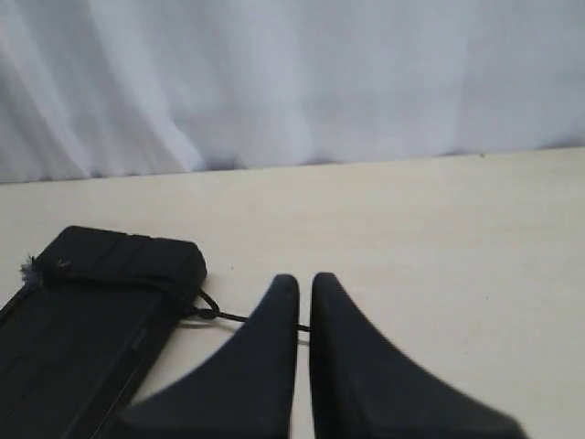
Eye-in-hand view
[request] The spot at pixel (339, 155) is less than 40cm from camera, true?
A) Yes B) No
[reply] B
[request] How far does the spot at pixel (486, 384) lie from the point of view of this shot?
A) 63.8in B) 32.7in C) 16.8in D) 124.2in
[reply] C
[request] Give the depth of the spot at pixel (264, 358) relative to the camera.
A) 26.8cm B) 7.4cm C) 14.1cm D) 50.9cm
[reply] B
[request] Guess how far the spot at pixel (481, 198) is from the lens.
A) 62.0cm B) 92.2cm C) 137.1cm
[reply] A
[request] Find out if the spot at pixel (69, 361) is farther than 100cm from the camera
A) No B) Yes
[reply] A
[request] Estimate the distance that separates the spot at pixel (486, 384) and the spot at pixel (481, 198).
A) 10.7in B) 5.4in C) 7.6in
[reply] A
